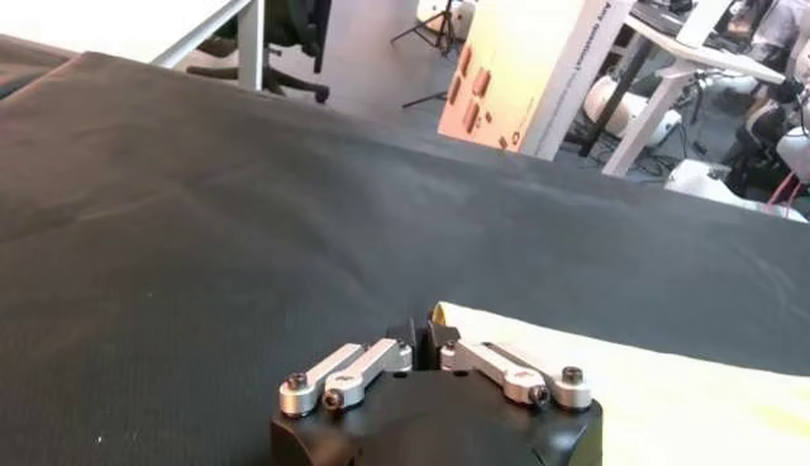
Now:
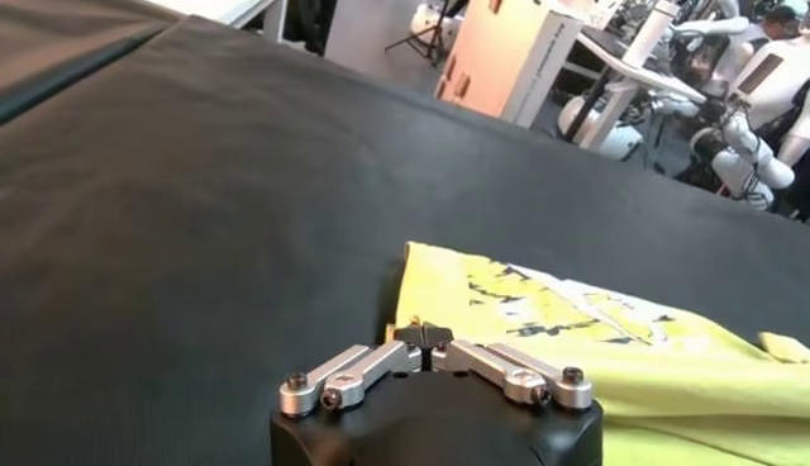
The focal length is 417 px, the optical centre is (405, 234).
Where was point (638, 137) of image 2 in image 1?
[677, 118]
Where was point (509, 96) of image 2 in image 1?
[541, 98]
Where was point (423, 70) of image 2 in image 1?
[433, 61]
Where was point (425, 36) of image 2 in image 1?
[434, 23]
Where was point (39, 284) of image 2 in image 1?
out of view
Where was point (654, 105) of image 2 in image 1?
[702, 83]
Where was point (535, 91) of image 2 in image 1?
[574, 88]
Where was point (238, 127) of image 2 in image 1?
[110, 286]
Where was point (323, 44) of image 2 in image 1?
[321, 47]
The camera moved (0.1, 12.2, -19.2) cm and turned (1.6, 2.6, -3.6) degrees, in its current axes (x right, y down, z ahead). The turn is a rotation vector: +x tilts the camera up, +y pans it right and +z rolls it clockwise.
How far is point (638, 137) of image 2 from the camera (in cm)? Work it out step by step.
Same point in image 1: (677, 118)
Lens distortion: small
With the camera's turn undone = (677, 118) rotated by (-1.6, -2.6, 3.6) degrees = (655, 150)
Parallax in x = 655 - 638 = 17 px
Pixels from centre = 655 - 405 = 250 px
Depth = (focal length · move right - pixels from centre · move ahead) / parallax = (417 · 0.1 - 250 · (-19.2)) / 17 = (41.7 - (-4800)) / 17 = 4841.7 / 17 = 284.8 cm
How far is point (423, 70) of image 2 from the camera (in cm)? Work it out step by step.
Same point in image 1: (433, 61)
Lens distortion: small
With the camera's turn undone = (433, 61) rotated by (-1.6, -2.6, 3.6) degrees = (424, 76)
Parallax in y = 76 - 70 = 6 px, too small to triangulate
Depth ≈ 315.9 cm
